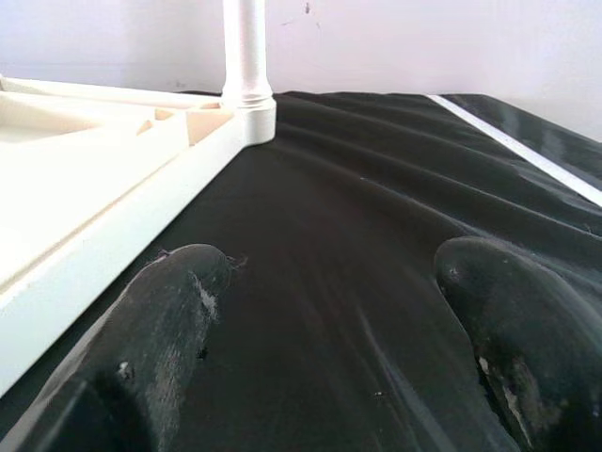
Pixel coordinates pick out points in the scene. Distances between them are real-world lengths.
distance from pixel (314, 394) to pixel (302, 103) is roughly 16.6 in
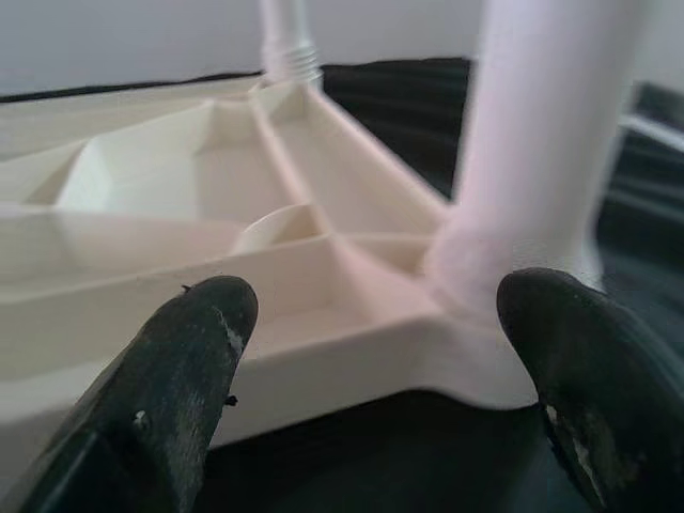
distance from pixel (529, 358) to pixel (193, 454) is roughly 2.6 in
